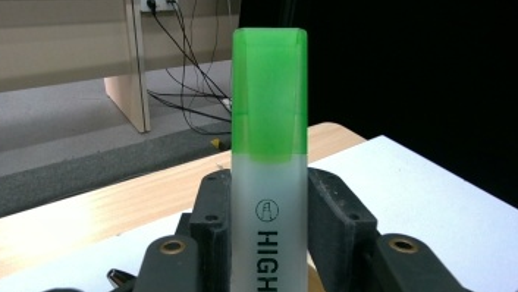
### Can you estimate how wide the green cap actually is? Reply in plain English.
About 19 millimeters.

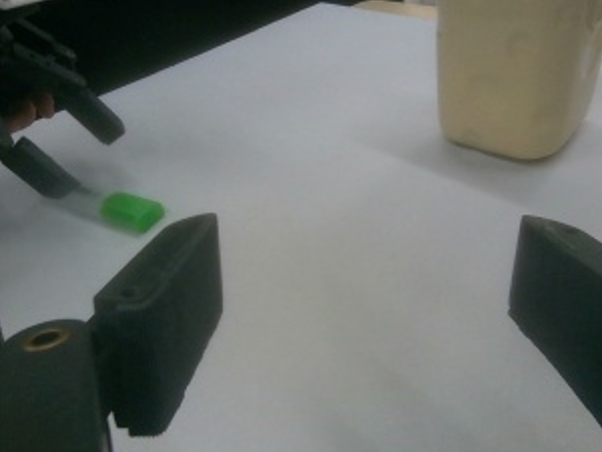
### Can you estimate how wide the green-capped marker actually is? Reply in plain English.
About 22 millimeters.

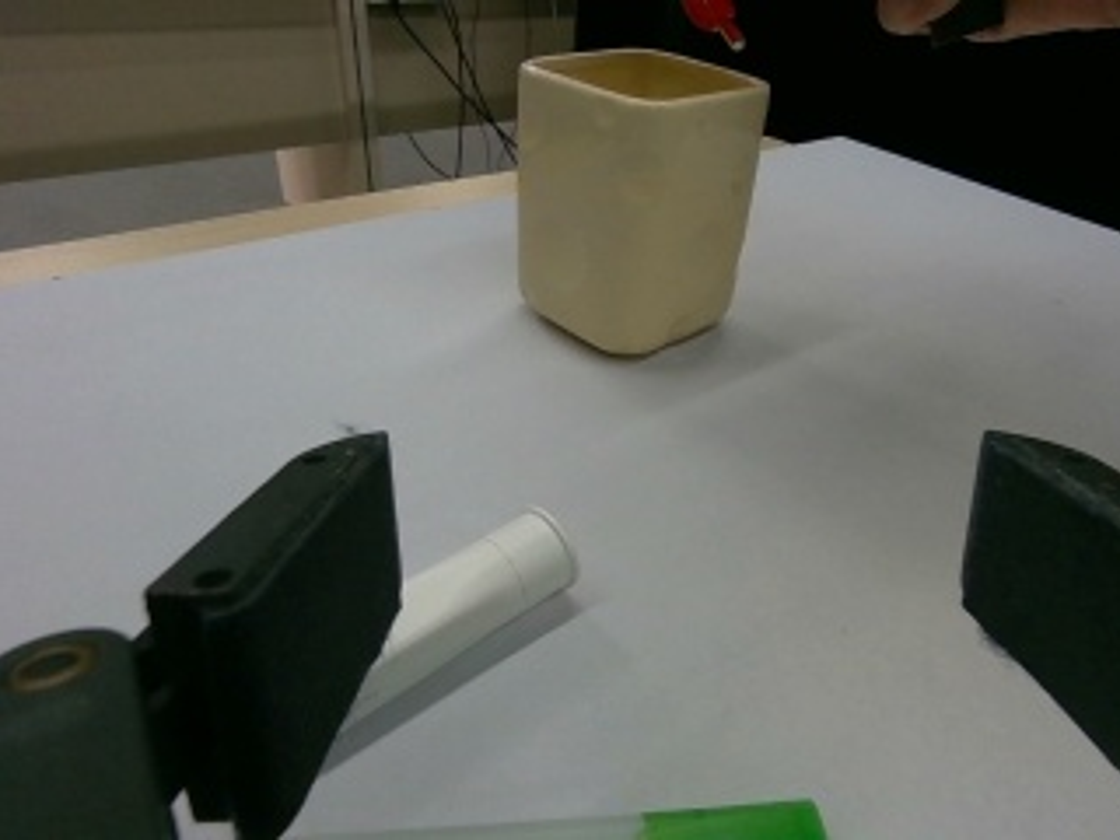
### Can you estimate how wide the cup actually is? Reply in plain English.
About 98 millimeters.

